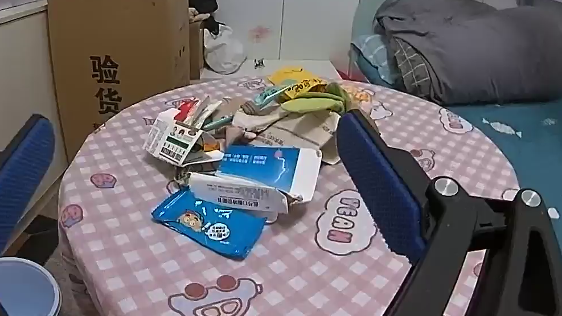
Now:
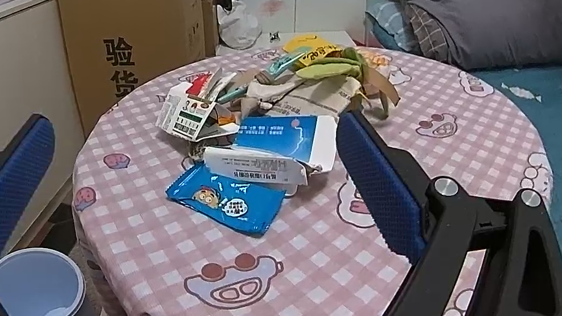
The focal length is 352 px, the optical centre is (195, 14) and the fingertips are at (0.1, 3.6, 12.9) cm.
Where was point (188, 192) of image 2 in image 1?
[173, 215]
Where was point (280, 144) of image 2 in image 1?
[263, 174]
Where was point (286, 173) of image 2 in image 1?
[267, 202]
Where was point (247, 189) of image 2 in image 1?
[230, 215]
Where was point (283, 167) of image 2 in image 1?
[265, 196]
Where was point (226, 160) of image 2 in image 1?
[211, 186]
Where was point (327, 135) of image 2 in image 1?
[308, 167]
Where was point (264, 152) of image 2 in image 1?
[247, 180]
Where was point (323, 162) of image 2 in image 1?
[303, 192]
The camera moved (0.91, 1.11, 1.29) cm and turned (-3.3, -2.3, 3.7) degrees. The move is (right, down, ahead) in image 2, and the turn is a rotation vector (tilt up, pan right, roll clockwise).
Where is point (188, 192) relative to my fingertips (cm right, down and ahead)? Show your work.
Same point in image 1: (173, 215)
Lens distortion: too large to triangulate
Depth ≈ 28.7 cm
Right of the camera ≈ -0.6 cm
Down from the camera ≈ 15.9 cm
From the fingertips = (right, down, depth) - fingertips = (-0.6, 15.9, 28.7) - (0.1, 3.6, 12.9) = (-0.7, 12.3, 15.8) cm
Between the fingers? no
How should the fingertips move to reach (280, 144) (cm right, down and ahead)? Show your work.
Same point in image 1: (263, 174)
Lens distortion: too large to triangulate
Depth ≈ 32.6 cm
Right of the camera ≈ 8.5 cm
Down from the camera ≈ 13.0 cm
From the fingertips = (right, down, depth) - fingertips = (8.5, 13.0, 32.6) - (0.1, 3.6, 12.9) = (8.4, 9.4, 19.7) cm
Between the fingers? no
